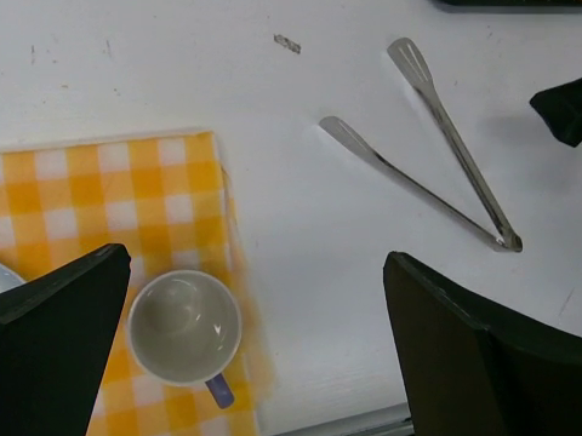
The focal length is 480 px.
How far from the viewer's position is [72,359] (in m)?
0.108

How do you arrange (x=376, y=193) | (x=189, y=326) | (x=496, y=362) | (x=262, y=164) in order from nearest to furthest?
(x=496, y=362), (x=189, y=326), (x=262, y=164), (x=376, y=193)

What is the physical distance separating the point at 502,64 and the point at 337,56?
21.6cm

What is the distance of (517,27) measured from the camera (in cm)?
58.0

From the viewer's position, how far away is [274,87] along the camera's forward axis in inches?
18.59

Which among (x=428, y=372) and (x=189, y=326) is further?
(x=189, y=326)

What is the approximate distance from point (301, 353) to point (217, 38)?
31.8 cm

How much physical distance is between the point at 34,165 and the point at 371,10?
1.226 feet

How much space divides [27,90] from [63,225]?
0.123 metres

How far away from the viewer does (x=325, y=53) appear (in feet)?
1.615

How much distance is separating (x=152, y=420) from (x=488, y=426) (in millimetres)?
387

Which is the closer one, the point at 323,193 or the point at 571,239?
the point at 323,193

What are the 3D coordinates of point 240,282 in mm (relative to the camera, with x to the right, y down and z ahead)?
(-48, 61, 449)

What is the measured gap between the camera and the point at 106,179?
395mm

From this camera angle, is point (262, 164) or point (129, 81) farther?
point (262, 164)

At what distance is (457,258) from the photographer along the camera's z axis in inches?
21.11

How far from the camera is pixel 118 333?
0.409 metres

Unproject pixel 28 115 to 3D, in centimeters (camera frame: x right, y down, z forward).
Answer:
(-22.6, -8.8, 39.6)

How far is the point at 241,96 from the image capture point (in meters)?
0.460

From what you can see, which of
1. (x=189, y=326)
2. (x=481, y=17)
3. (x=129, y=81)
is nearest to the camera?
(x=189, y=326)

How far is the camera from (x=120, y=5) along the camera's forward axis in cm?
42.5

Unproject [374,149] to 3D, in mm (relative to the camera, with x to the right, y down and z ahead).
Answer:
(87, -73, 507)

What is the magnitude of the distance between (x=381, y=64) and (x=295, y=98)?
11.0 centimetres
